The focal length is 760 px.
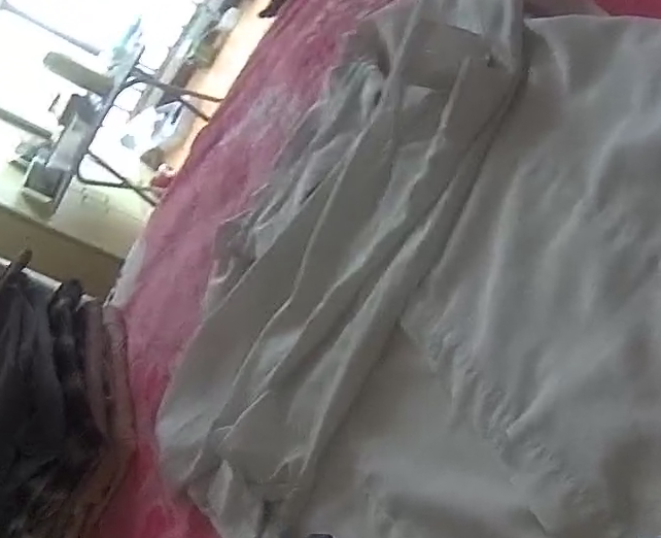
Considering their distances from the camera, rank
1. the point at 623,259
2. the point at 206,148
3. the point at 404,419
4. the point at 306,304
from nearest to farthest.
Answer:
the point at 623,259 → the point at 404,419 → the point at 306,304 → the point at 206,148

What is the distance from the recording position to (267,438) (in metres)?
0.494

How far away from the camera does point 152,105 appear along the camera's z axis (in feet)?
9.155

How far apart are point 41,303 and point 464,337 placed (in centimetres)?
56.2

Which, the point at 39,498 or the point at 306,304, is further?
the point at 39,498

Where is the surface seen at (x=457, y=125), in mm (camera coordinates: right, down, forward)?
(72, -85, 445)

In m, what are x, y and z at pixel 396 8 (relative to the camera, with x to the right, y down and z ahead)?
(0.046, -0.210, 0.598)

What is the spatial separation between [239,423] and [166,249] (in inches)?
15.91

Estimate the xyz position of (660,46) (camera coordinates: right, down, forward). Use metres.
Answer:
(0.154, -0.112, 0.340)

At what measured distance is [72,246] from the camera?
216.0 centimetres

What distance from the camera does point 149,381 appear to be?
2.515ft

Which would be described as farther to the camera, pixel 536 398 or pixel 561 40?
pixel 561 40

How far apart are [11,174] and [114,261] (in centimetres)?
45.8

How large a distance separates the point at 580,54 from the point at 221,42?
2882 mm

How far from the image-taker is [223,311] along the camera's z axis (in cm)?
61.8

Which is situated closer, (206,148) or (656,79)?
(656,79)

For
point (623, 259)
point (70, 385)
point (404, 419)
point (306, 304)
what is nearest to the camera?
point (623, 259)

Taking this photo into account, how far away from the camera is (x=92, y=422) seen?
2.330 ft

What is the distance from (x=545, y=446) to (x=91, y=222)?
214.7 centimetres

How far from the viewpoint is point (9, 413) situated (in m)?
0.675

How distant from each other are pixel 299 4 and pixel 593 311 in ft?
2.170

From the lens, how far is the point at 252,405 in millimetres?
507

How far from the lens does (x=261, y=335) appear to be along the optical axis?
22.53 inches
